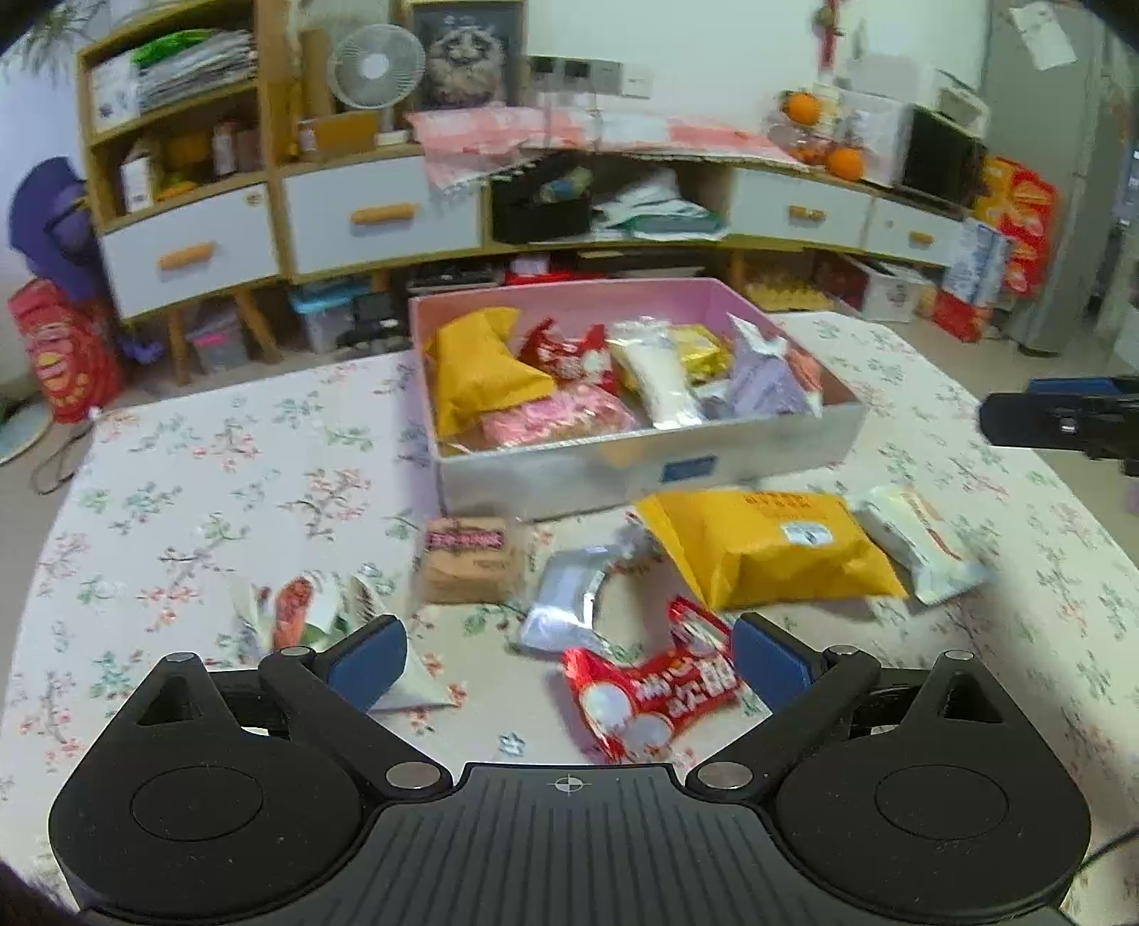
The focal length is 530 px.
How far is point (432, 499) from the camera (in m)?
0.278
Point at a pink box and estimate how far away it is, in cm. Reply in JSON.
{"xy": [641, 456], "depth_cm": 25.4}
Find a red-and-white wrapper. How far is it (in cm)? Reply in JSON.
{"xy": [655, 695], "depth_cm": 17.7}
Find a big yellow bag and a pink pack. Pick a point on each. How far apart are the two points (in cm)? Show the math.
Big yellow bag: at (777, 549), depth ~ 20.1 cm
Pink pack: at (556, 417), depth ~ 27.8 cm
Difference in the image plane ~ 10.9 cm
Depth difference = 27.8 - 20.1 = 7.7 cm
Distance = sqrt(difference in the image plane**2 + depth difference**2) = sqrt(10.9**2 + 7.7**2) = 13.3 cm
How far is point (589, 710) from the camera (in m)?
0.181
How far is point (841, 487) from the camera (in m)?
0.296
